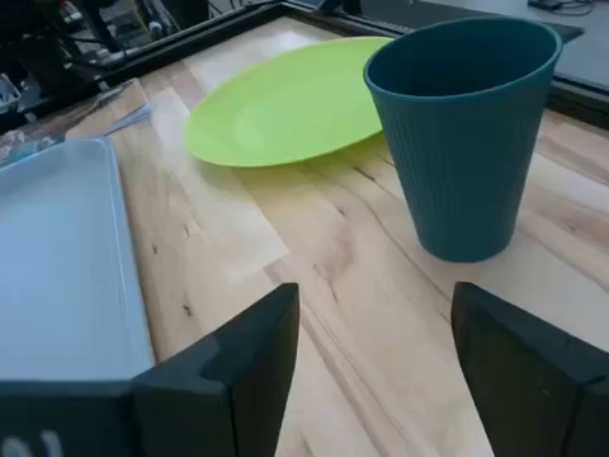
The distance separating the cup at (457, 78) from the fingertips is 15 cm.
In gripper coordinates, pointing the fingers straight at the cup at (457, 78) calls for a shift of 5 cm right and 6 cm up.
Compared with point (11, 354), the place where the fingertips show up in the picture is higher.
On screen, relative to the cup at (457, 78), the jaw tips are lower.
